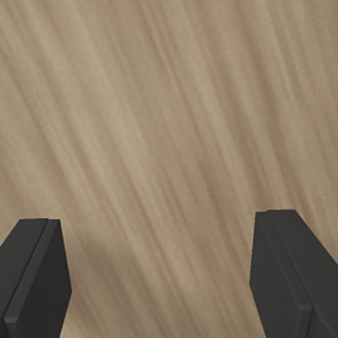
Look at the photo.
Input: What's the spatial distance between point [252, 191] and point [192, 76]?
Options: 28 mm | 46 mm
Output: 28 mm
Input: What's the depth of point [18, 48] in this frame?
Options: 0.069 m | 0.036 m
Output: 0.069 m
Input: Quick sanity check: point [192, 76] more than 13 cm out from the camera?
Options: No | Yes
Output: No
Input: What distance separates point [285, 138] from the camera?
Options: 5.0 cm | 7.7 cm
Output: 7.7 cm
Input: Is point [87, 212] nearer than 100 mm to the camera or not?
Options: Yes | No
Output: Yes
